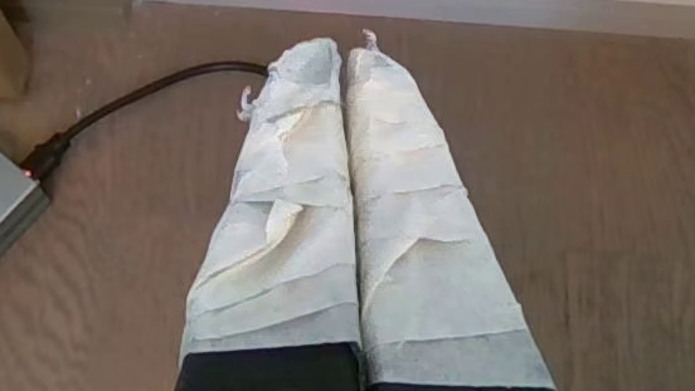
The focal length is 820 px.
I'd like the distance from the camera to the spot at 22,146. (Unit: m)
0.749 metres
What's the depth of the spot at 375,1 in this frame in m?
0.804 metres
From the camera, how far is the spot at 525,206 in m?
0.772 metres
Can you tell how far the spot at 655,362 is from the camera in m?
0.736 metres
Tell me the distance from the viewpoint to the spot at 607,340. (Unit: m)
0.739 metres
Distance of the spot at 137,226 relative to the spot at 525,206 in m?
0.353 metres
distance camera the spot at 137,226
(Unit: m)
0.736 metres
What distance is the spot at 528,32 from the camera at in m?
0.831 metres
